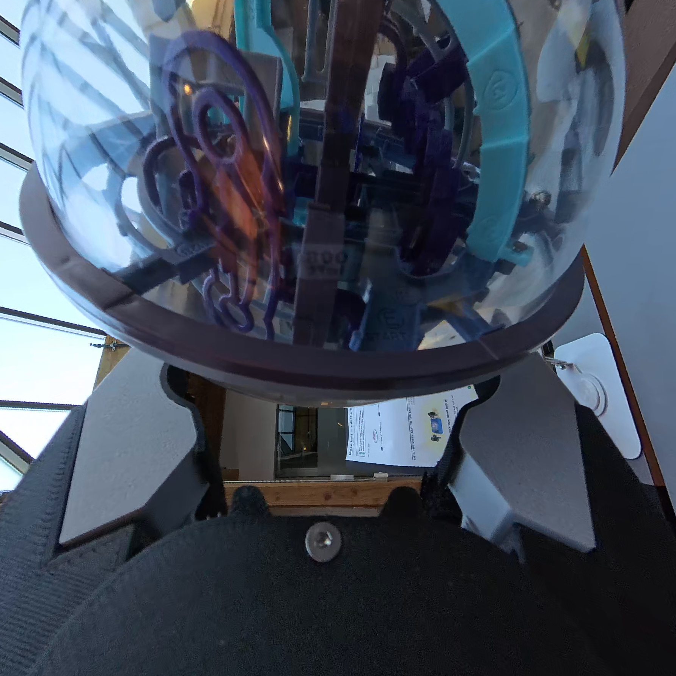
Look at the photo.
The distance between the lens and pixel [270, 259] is 7.2 centimeters.
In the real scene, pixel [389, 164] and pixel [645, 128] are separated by 67.3 centimeters, point to point.
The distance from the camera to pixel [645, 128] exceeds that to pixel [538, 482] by 40.7 centimeters.
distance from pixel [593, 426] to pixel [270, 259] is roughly 8.7 centimeters
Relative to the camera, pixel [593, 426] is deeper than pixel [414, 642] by 3.3 centimeters.
